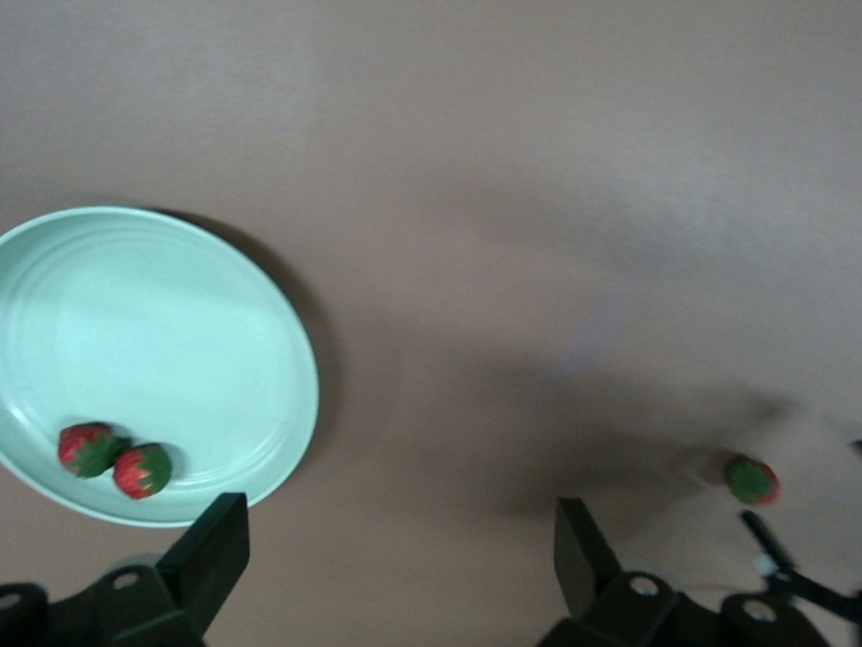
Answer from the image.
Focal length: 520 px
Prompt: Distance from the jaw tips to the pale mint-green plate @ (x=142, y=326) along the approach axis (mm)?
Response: About 143 millimetres.

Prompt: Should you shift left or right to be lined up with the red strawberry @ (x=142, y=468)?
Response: The red strawberry @ (x=142, y=468)? left.

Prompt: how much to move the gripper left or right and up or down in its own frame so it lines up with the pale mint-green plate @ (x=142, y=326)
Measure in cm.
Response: Move 16.1 centimetres to the left and 5.1 centimetres up.

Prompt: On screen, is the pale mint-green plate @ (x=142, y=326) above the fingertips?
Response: Yes.

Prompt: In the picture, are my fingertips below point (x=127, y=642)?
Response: No.

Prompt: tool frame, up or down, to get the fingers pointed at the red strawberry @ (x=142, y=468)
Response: For pointing at the red strawberry @ (x=142, y=468), the required vertical shift in the tool frame is down.

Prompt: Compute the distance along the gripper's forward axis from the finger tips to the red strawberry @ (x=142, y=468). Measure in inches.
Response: 5.7 inches or so.

